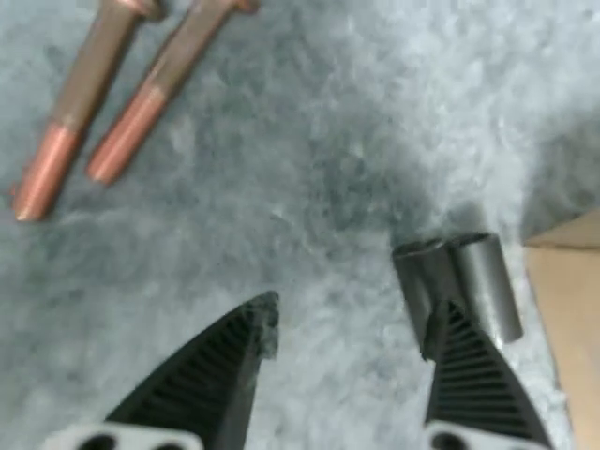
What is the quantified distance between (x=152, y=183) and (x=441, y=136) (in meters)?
0.101

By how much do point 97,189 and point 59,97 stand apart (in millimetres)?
28

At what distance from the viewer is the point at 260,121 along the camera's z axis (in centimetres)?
14.0

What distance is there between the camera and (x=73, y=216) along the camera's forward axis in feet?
0.421

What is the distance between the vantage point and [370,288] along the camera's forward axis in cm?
14.7

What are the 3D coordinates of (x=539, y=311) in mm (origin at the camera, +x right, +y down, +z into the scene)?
(85, 32, 158)

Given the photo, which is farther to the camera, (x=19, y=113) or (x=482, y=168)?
(x=482, y=168)

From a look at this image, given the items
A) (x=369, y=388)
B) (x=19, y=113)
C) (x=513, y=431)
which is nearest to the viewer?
(x=513, y=431)

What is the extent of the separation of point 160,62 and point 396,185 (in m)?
0.086

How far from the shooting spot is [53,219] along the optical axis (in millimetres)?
127

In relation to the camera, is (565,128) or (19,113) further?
(565,128)

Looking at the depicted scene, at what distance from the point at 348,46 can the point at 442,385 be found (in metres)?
0.113

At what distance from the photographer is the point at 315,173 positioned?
0.144 m

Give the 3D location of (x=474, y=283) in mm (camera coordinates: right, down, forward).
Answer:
(54, 19, 141)

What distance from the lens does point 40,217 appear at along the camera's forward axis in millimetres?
124

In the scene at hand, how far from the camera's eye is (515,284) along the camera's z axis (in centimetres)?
16.0

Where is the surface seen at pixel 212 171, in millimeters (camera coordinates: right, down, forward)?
(-32, -18, 137)

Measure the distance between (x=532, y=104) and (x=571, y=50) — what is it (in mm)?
30

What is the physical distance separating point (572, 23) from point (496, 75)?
42mm

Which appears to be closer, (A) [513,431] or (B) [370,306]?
(A) [513,431]

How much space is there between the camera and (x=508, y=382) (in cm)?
8.6

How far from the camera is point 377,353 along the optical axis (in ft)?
0.485

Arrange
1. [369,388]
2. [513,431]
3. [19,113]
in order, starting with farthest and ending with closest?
1. [369,388]
2. [19,113]
3. [513,431]
